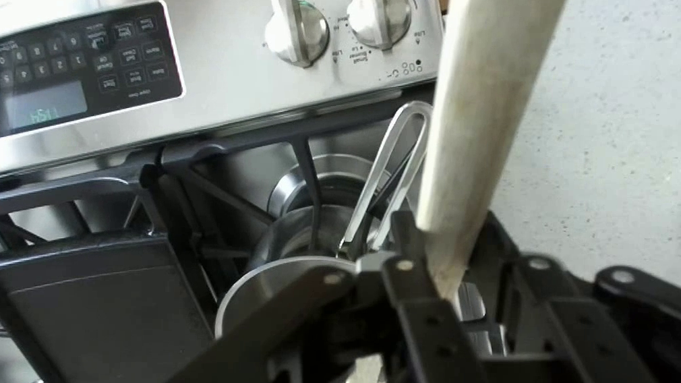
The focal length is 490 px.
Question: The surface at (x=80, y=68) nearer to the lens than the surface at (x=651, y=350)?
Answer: nope

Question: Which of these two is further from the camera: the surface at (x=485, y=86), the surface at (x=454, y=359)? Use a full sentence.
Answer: Between the surface at (x=485, y=86) and the surface at (x=454, y=359), the one lying at greater depth is the surface at (x=485, y=86).

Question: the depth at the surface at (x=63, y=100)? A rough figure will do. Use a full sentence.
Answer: Along the camera's viewing axis, the surface at (x=63, y=100) is 46 cm out.

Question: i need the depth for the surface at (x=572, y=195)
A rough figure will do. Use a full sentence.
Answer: Relative to the camera, the surface at (x=572, y=195) sits at a depth of 48 cm.

